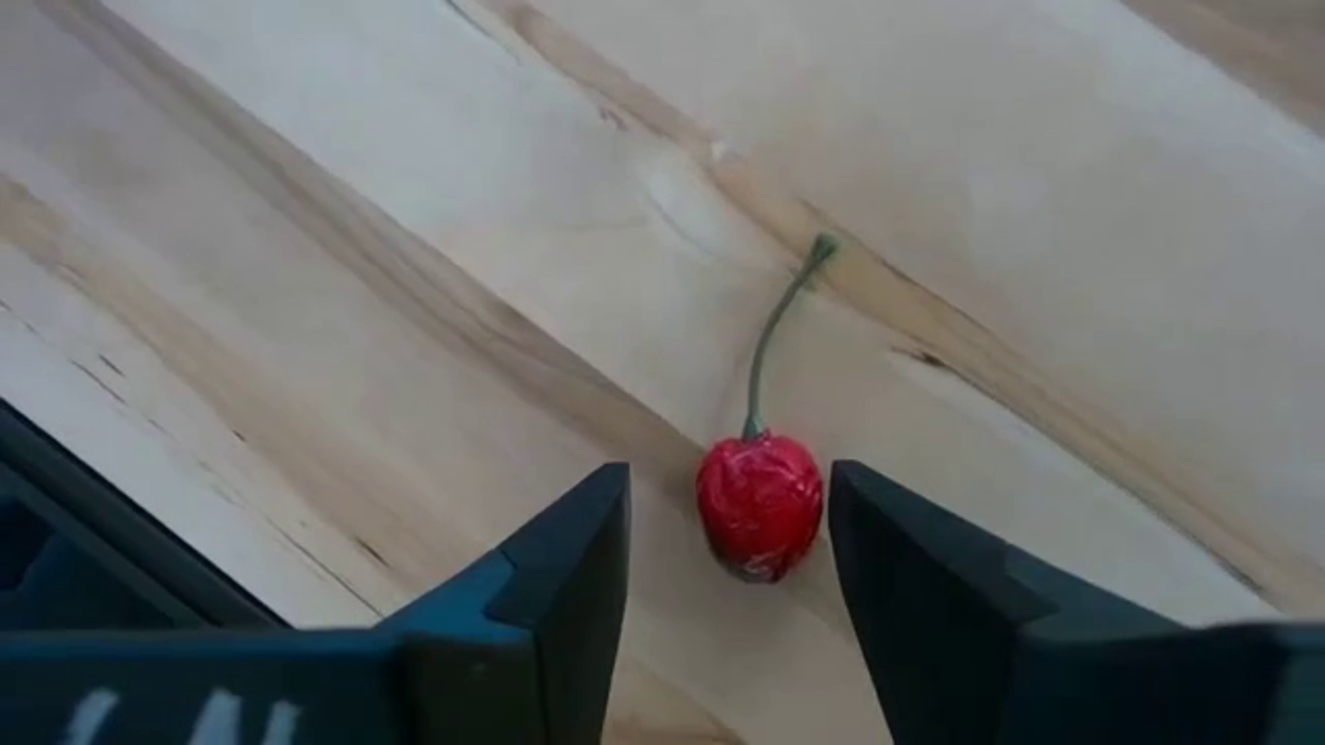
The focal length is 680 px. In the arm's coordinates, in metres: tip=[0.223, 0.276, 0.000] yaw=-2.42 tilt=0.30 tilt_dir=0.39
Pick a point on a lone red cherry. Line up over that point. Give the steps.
Lone red cherry: at (760, 508)
Where the gripper would land: (736, 492)
Gap right in the image ≈ 0.005 m
Gap up in the image ≈ 0.000 m
Image right, in the arm's axes = (cos(yaw), sin(yaw)) = (cos(-2.42), sin(-2.42)) = (-0.751, -0.661)
Image up, in the arm's axes = (-sin(yaw), cos(yaw)) = (0.661, -0.751)
Move = gap right × image right + gap up × image up = 0.005 × (-0.751, -0.661) + 0.000 × (0.661, -0.751) = (-0.004, -0.003) m
Goal = tip + move = (0.223, 0.276) + (-0.004, -0.003) = (0.219, 0.273) m
Length of the move = √((-0.004)² + (-0.003)²) = 0.005 m
Lined up before moving (within 0.02 m)? 0.005 < 0.02, so yes
